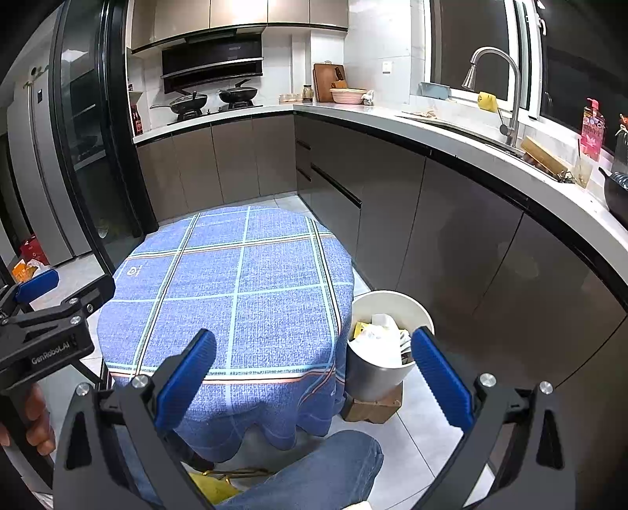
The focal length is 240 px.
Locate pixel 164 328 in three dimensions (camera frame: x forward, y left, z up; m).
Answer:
(0.330, 0.248, -0.111)

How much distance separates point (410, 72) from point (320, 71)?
86.4 cm

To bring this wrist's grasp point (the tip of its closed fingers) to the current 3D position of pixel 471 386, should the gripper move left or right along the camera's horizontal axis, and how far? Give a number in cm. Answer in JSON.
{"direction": "right", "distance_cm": 5.3}

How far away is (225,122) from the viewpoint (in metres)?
1.433

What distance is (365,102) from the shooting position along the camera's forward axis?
4.777 ft

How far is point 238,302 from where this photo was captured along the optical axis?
37.9 cm

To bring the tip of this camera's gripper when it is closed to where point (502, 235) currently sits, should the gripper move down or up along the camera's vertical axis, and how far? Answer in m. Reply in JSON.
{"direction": "up", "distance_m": 0.094}

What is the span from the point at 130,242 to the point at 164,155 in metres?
0.684

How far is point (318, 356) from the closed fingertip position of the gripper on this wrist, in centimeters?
20.2

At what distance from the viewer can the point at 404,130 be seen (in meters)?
0.614

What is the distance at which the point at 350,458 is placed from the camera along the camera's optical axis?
10.82 inches

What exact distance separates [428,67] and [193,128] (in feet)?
5.325

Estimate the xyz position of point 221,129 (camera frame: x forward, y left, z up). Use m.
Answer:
(1.453, 0.669, 0.941)

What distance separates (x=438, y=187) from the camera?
57.5 centimetres

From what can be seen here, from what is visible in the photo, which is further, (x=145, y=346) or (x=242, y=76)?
(x=242, y=76)

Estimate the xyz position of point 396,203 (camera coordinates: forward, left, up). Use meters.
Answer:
(0.783, -0.280, 0.200)

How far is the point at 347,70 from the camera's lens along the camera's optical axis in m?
1.593

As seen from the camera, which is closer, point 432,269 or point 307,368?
point 307,368

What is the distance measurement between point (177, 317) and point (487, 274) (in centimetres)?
66.3

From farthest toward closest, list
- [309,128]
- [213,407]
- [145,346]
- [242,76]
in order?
[242,76], [309,128], [145,346], [213,407]

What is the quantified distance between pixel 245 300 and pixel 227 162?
1.576m

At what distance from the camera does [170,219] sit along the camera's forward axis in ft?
5.615

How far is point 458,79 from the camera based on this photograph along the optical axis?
2.842 ft

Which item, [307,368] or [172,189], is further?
[172,189]

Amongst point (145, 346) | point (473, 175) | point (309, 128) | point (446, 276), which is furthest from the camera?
point (309, 128)

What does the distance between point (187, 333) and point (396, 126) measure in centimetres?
76.3

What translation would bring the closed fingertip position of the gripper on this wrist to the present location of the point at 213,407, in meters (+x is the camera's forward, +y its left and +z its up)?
(0.113, 0.127, -0.146)
